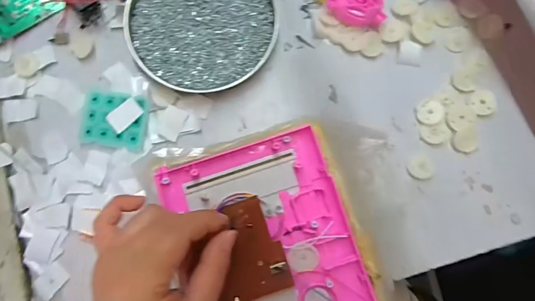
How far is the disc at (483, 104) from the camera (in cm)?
33.9
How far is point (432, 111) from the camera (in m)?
0.338
